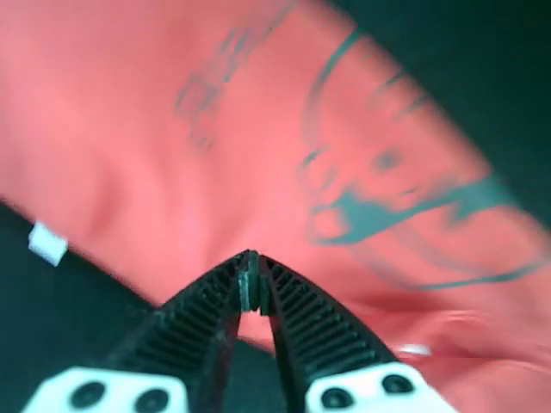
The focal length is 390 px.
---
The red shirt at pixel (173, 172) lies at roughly 18.0 cm from the camera.
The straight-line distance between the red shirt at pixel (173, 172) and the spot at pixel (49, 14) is 8.1 cm.
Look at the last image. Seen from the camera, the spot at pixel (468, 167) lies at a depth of 18.4 cm.
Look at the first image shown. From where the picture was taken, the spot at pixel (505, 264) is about 19.2 cm away.
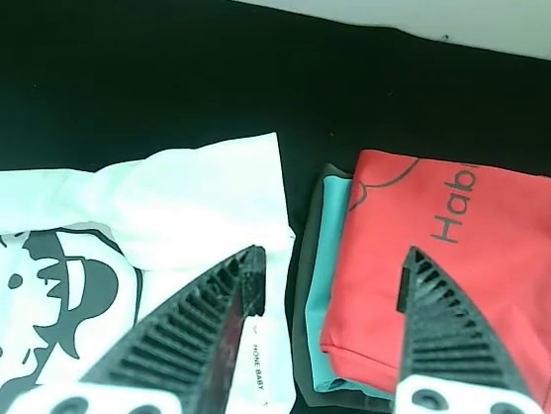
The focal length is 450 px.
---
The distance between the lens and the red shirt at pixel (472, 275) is 26.9 cm.
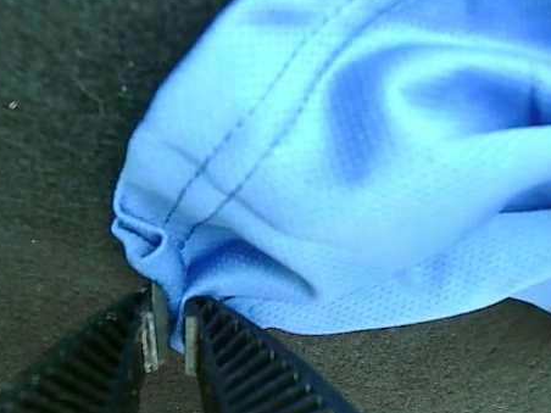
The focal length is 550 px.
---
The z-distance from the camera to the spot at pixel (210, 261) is 13.0 cm.
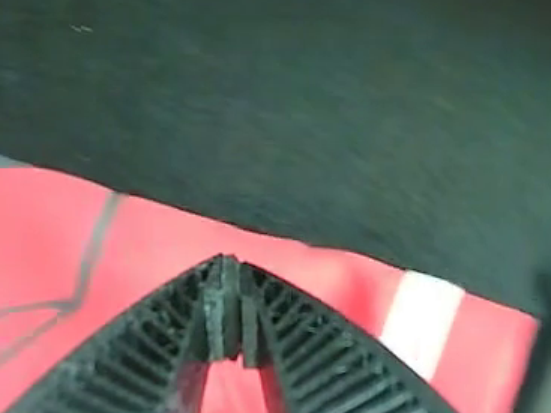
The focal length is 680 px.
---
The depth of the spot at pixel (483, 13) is 19.5 cm.
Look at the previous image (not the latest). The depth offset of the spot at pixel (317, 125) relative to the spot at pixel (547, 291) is -4.2 cm.
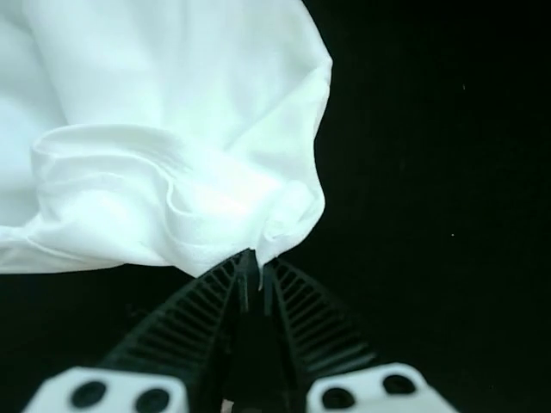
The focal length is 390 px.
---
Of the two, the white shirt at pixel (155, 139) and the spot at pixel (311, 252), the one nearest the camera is the white shirt at pixel (155, 139).
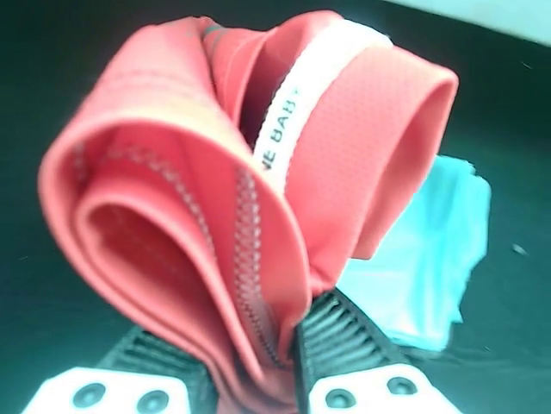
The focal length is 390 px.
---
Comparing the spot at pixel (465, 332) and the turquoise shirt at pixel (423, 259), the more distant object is the spot at pixel (465, 332).
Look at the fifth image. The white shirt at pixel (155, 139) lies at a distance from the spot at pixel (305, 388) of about 9.9 cm.
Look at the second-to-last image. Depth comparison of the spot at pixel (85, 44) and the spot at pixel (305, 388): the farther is the spot at pixel (85, 44).
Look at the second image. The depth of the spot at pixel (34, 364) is 29.0 cm.
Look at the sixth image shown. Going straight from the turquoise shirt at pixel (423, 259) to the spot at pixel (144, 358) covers 21.4 cm.
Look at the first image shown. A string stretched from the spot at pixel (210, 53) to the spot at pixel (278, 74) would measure 3.1 cm.
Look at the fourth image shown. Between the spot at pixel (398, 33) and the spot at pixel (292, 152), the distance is 4.6 cm.
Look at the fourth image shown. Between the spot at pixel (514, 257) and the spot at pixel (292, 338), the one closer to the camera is the spot at pixel (292, 338).
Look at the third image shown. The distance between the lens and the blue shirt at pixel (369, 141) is 12.1 cm.
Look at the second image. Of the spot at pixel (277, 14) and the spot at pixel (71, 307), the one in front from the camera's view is the spot at pixel (71, 307).
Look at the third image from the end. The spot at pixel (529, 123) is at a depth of 19.5 cm.
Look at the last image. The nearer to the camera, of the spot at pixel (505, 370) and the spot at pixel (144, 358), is the spot at pixel (144, 358).
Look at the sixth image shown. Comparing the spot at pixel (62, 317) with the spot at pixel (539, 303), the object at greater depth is the spot at pixel (539, 303).
